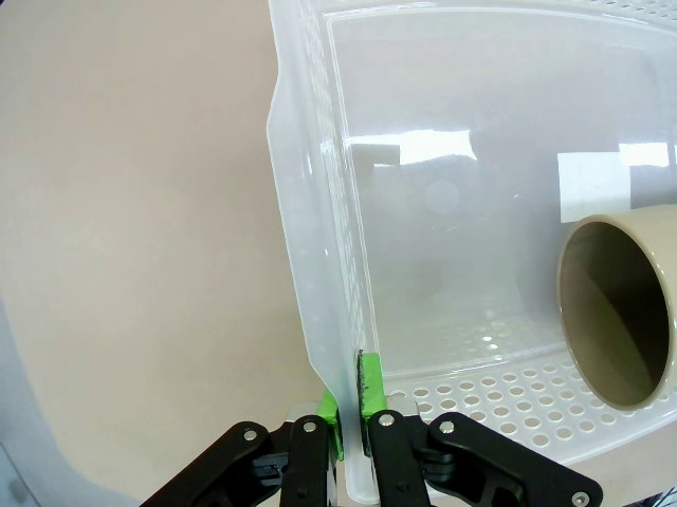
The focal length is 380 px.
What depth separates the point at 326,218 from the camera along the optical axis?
10.6 centimetres

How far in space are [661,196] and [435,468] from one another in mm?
219

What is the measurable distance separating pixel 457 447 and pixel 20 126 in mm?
401

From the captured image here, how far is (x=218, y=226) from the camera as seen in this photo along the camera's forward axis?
230 millimetres

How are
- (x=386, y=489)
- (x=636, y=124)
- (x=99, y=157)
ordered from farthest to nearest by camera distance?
(x=99, y=157) → (x=636, y=124) → (x=386, y=489)

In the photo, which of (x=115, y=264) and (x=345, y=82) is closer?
(x=345, y=82)

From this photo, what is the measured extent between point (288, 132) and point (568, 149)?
0.159m

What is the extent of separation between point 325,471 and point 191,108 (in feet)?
0.715

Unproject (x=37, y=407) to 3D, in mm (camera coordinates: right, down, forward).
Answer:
(-357, 177, 330)

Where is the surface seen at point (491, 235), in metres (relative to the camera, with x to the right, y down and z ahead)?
(0.084, -0.013, 0.197)

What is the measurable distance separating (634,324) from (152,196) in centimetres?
30.3

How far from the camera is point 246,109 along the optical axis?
0.211 m

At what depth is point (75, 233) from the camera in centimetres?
25.8

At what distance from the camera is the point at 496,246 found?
19.7 cm

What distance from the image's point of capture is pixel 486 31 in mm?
168

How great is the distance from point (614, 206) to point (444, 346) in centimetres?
13.5

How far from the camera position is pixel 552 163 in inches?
7.06

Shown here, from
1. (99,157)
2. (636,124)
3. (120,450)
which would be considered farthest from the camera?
(120,450)

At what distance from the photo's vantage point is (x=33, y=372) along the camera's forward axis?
31.5 centimetres

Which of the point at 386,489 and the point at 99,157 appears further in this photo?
the point at 99,157

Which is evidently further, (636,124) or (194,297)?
(194,297)

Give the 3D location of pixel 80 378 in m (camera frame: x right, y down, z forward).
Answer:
(-0.244, 0.114, 0.294)

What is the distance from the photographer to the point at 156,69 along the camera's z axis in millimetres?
216
